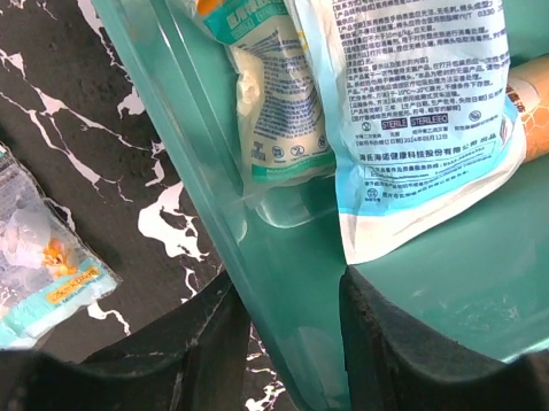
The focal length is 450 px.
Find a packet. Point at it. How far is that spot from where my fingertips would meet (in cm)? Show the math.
Where the fingertips would meet: pixel (294, 269), depth ~ 14.9 cm
Packet: pixel (397, 14), depth ~ 13.7 cm
Forward = object depth - fingertip depth = 13.7 - 14.9 = -1.2 cm
Right of the fingertips ~ 3.2 cm
Down from the fingertips ~ -7.9 cm
Total distance = sqrt(forward**2 + right**2 + down**2) = sqrt((-1.2)**2 + 3.2**2 + (-7.9)**2) = 8.6 cm
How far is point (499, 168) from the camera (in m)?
0.179
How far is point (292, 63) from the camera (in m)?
0.164
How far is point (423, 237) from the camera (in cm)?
18.9
